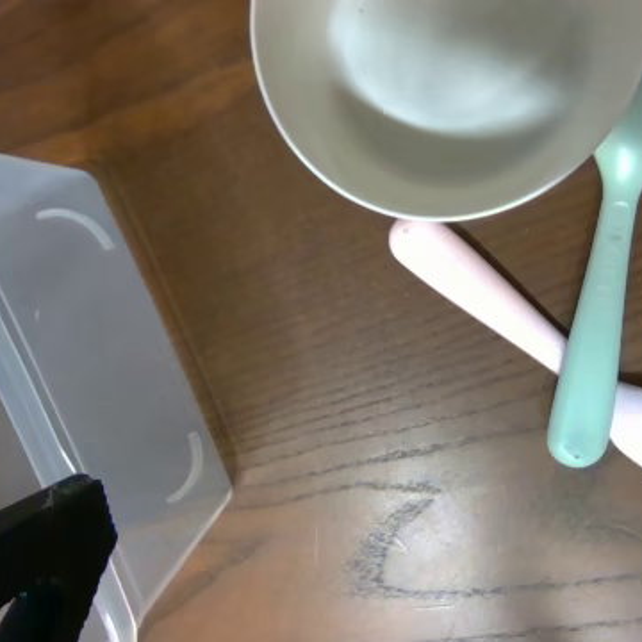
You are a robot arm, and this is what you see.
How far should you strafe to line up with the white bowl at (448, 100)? 2.5 centimetres right.
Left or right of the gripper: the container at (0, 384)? Left.
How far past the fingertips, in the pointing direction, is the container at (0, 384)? 5.7 centimetres.
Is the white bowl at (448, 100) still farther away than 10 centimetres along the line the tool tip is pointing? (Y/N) Y.
